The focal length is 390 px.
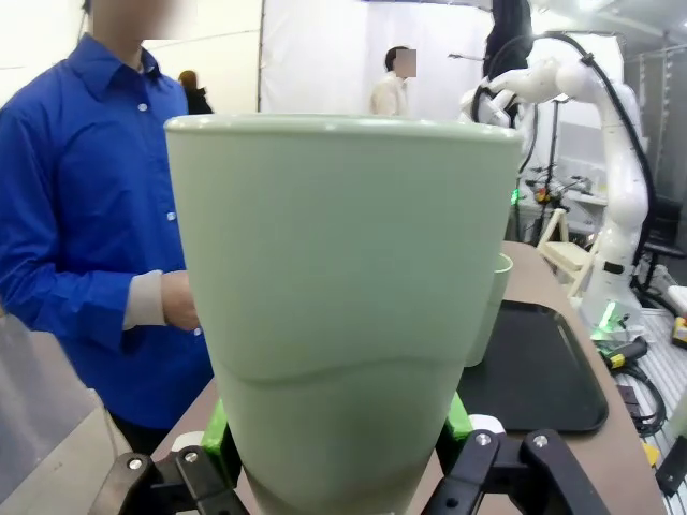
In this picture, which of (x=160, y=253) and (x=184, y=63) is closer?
(x=160, y=253)

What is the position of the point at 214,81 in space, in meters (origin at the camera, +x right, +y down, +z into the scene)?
(-1.461, -2.187, 4.104)

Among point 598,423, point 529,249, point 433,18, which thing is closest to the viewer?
point 598,423

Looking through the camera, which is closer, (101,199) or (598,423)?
(598,423)

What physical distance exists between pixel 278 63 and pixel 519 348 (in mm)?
3420

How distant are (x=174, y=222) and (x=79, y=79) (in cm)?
28.7

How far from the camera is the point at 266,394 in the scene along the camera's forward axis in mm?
78

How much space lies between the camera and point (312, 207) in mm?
57

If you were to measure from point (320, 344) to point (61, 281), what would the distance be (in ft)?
1.838

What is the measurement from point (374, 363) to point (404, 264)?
21 mm

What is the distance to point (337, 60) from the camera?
10.318 feet

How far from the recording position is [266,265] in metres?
0.063

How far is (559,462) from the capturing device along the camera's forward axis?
7.7 centimetres

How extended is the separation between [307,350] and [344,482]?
4.6cm

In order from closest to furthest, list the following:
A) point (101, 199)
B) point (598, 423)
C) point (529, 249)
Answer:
point (598, 423), point (101, 199), point (529, 249)

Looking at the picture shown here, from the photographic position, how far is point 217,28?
383.8cm

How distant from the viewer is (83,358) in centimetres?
54.4

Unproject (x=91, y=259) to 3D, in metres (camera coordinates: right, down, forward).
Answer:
(-0.371, -0.010, 0.508)

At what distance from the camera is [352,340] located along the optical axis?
0.069 meters

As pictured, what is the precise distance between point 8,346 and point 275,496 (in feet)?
9.183

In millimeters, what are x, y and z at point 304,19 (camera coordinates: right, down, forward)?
(-300, -2215, 3021)

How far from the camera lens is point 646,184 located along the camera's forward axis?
608 millimetres

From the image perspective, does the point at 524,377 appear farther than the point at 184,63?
No
